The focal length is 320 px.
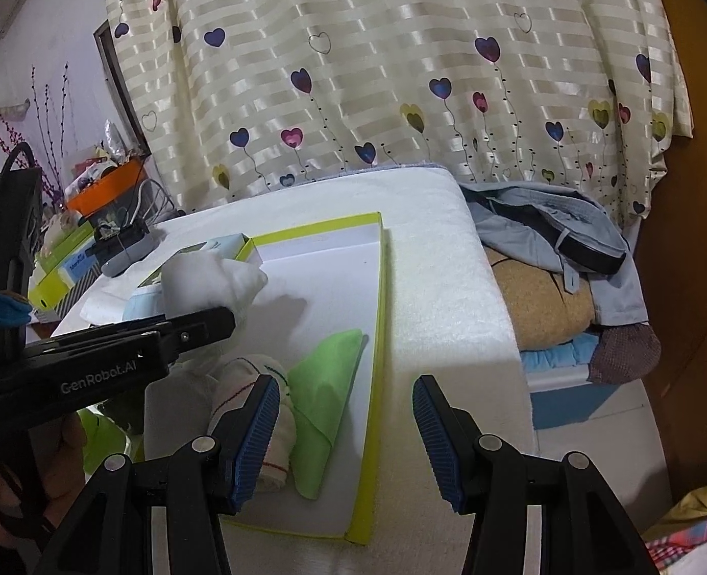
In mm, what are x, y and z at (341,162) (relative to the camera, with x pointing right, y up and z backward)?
(-27, 304, -722)

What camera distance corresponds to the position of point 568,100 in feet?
1.609

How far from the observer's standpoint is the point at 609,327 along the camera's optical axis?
435mm

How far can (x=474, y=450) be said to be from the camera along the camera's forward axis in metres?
0.071

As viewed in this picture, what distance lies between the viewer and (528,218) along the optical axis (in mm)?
511

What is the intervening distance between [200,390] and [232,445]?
0.117 m

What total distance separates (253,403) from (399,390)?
11.5 cm

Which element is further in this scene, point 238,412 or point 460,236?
point 460,236

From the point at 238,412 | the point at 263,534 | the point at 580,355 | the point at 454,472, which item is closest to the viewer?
the point at 454,472

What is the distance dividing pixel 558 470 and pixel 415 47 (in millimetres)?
693

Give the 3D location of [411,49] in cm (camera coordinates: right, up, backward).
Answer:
(12.2, 48.7, -50.0)

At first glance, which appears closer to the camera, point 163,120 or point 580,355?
point 580,355

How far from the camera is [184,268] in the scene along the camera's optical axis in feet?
0.538

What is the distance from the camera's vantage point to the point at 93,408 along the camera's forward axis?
0.562 ft

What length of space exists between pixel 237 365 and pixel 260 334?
9.6cm

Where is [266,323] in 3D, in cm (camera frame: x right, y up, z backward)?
(-7.7, -3.2, -26.8)

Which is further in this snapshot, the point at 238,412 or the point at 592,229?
the point at 592,229

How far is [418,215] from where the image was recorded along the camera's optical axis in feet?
1.173

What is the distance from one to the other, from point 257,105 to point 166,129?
22.7 cm

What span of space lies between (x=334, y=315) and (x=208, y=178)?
639mm

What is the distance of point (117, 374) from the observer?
86mm

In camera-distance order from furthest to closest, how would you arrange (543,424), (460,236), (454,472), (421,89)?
(543,424) > (421,89) > (460,236) > (454,472)

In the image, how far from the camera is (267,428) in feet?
0.314
